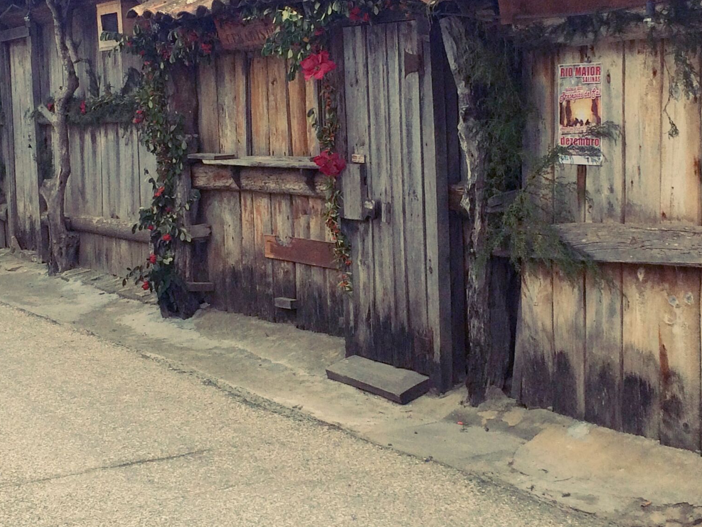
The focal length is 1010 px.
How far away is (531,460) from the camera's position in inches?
211

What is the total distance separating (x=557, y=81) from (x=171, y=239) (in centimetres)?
420

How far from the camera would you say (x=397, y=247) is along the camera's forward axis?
6732 millimetres

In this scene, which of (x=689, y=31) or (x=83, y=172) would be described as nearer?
(x=689, y=31)

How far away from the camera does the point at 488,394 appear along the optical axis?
6.20 m

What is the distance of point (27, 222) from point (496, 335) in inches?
313

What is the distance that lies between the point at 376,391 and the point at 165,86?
3543 mm

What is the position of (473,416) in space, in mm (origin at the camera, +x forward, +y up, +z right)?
(6071, -912, 729)

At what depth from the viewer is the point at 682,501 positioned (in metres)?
4.71

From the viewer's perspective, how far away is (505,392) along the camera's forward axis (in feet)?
20.3

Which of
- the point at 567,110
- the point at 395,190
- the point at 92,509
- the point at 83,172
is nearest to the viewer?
the point at 92,509

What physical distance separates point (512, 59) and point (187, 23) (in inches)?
131

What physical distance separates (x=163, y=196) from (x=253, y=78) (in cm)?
139

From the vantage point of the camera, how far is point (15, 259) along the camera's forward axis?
12221mm

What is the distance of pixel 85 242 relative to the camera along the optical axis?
36.8ft

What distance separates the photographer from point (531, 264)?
5.91 m

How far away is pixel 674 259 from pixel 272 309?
4.00 m

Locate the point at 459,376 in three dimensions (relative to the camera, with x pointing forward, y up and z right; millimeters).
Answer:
(6558, -727, 699)

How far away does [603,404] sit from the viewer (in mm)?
5585

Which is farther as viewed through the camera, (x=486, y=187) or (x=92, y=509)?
(x=486, y=187)

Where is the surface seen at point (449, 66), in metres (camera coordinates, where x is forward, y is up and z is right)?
(6.28, 1.23, 0.61)

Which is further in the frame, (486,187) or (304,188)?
(304,188)

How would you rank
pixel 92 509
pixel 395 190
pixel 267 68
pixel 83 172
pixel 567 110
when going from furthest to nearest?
pixel 83 172 > pixel 267 68 > pixel 395 190 > pixel 567 110 > pixel 92 509
